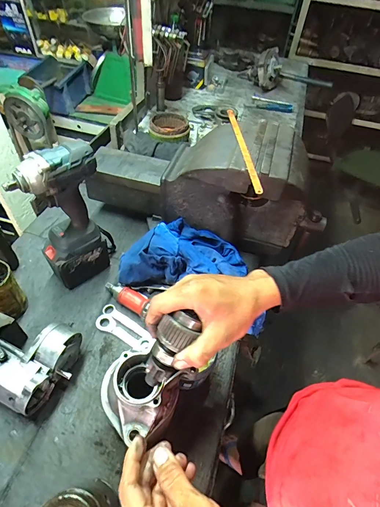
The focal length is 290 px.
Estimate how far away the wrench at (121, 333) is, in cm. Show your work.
Edges: (98, 317), (149, 349)
Actual size across the view ~ 12.2 cm
Size in the image = sqrt((149 - 98)**2 + (349 - 317)**2) = 60 px
Depth = focal length * actual size / size in the image = 290 * 12.2 / 60 = 59.0 cm
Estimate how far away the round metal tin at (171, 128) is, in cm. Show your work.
Edges: (149, 127), (189, 127)
Actual size across the view ~ 13.5 cm
Size in the image = 189 - 149 = 40 px
Depth = focal length * actual size / size in the image = 290 * 13.5 / 40 = 97.9 cm
